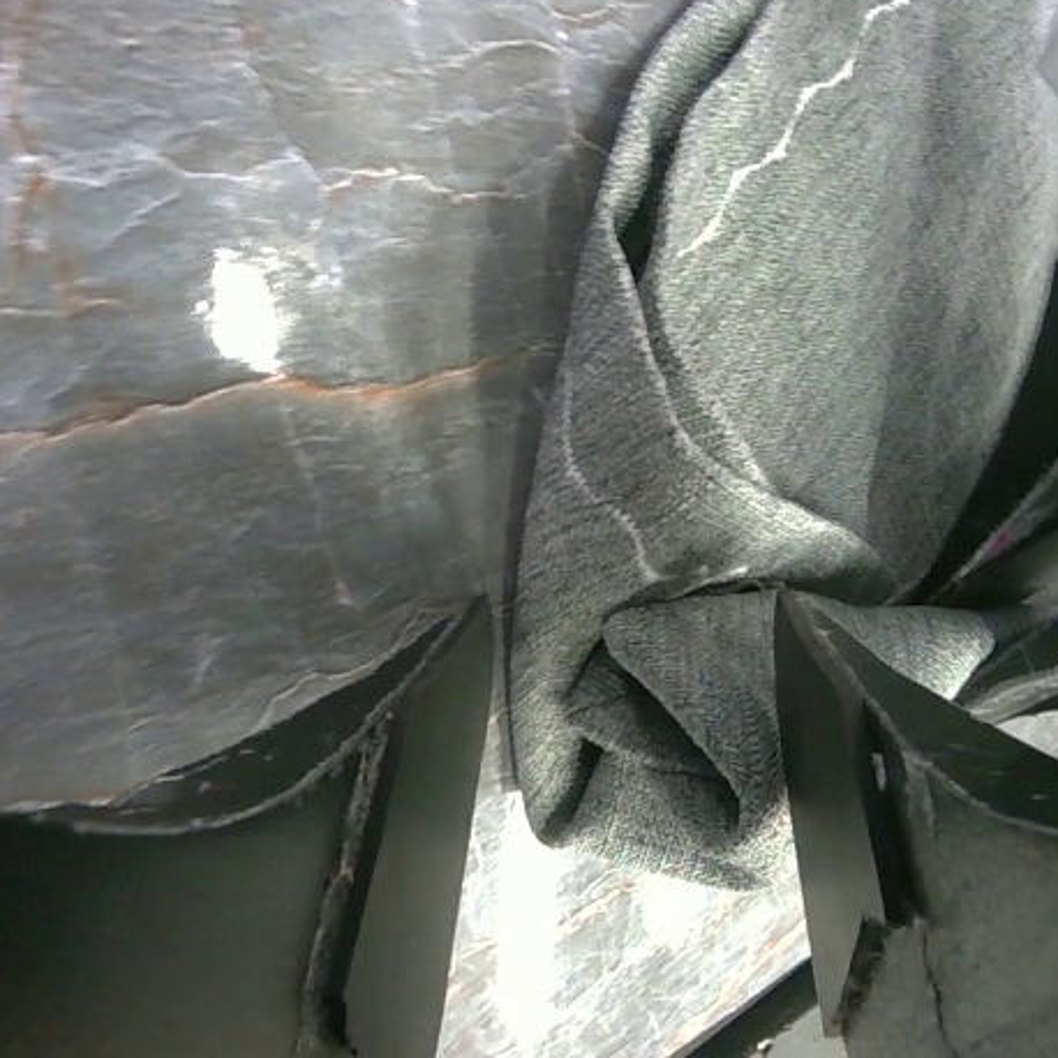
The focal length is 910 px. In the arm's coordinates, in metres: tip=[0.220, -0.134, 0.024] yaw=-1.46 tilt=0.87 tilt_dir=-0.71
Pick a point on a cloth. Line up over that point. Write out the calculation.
Cloth: pixel (851, 181)
Spot straight below the gripper: (588, 598)
Error right in the picture: about 0.070 m
Error up in the picture: about 0.069 m
Picture right, in the arm's axes = (cos(yaw), sin(yaw)) = (cos(-1.46), sin(-1.46)) = (0.111, -0.994)
Picture up, in the arm's axes = (-sin(yaw), cos(yaw)) = (0.994, 0.111)
Move = error right * picture right + error up * picture up = 0.070 * (0.111, -0.994) + 0.069 * (0.994, 0.111) = (0.076, -0.062) m
Goal = tip + move = (0.220, -0.134) + (0.076, -0.062) = (0.296, -0.196) m
Length of the move = sqrt(0.076^2 + (-0.062)^2) = 0.098 m
Lined up before the move (within 0.02 m)? 0.098 >= 0.02, so no
